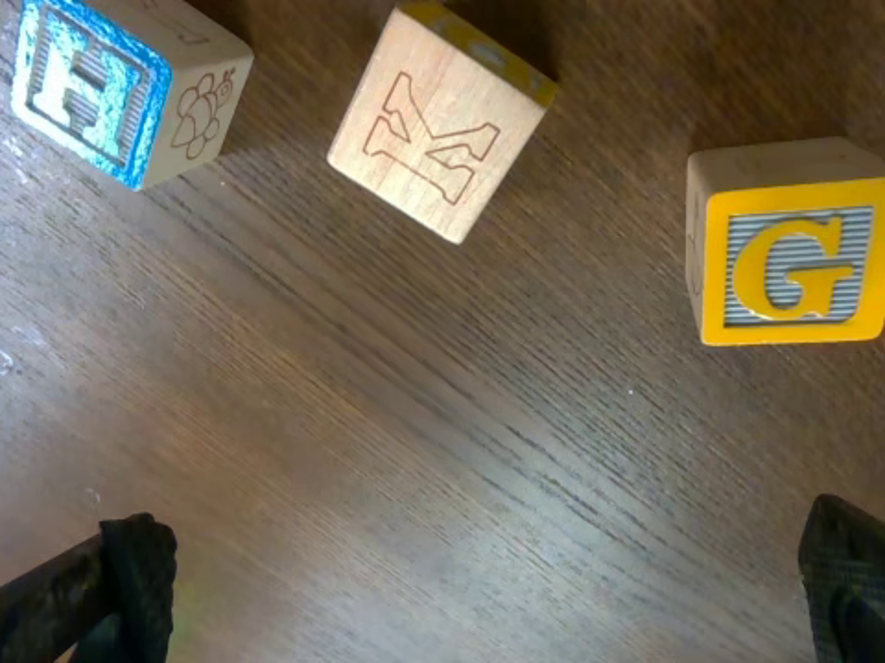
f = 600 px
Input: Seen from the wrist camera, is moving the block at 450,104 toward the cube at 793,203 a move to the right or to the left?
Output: right
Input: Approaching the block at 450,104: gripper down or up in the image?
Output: up
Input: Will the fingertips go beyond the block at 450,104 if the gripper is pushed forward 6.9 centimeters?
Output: yes
